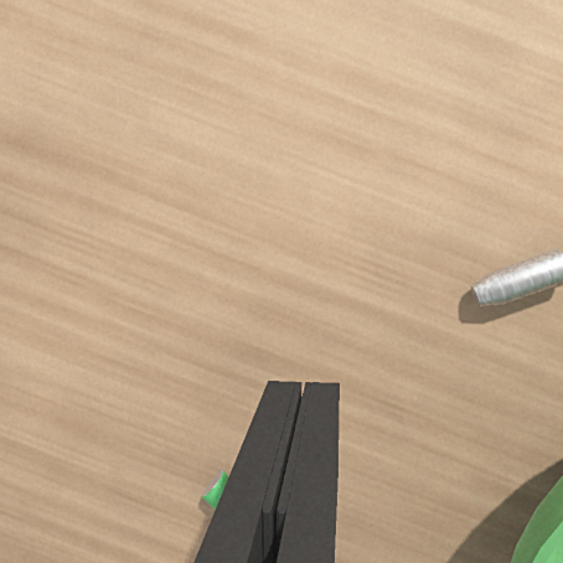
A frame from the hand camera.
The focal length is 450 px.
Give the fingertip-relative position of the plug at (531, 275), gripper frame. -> Right 66 millimetres, up 28 millimetres, forward 40 millimetres
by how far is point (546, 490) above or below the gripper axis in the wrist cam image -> Down 51 millimetres
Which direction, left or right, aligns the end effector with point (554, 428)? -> Right
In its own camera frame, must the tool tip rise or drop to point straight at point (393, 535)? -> Down
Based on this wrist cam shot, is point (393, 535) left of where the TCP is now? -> No
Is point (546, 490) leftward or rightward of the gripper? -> Right
